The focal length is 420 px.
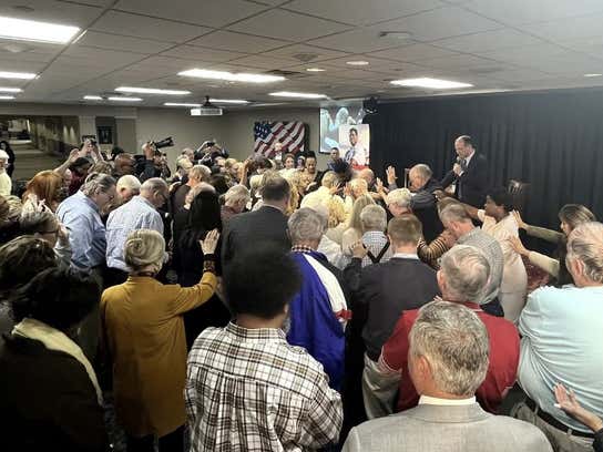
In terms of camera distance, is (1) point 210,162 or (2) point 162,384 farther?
(1) point 210,162

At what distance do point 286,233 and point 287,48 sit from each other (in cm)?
172

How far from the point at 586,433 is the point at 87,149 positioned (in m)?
6.04

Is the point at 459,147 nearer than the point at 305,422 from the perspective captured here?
No

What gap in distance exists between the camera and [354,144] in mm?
9633

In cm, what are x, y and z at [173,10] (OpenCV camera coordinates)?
(-74, -126, 250)

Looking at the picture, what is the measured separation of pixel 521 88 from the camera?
6065 millimetres

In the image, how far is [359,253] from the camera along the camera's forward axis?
244 cm

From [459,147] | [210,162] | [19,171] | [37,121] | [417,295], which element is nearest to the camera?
[417,295]

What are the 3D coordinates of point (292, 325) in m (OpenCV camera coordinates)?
(-0.04, 0.47, 1.99)

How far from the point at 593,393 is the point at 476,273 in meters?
0.55

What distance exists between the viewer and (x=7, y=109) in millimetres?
10435

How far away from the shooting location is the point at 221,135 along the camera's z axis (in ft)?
46.7

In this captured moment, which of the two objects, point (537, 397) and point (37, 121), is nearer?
point (537, 397)

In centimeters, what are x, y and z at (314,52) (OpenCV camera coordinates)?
(11, -151, 366)

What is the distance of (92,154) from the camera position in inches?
248

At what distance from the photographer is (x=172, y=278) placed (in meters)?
4.91

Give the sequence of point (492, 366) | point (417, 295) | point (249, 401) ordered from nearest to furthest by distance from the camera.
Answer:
point (249, 401) < point (492, 366) < point (417, 295)

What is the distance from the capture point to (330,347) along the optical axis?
6.51 feet

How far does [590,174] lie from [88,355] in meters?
6.74

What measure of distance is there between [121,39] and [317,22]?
5.16 feet

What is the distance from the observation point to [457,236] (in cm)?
276

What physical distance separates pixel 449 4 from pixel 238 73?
10.6 ft
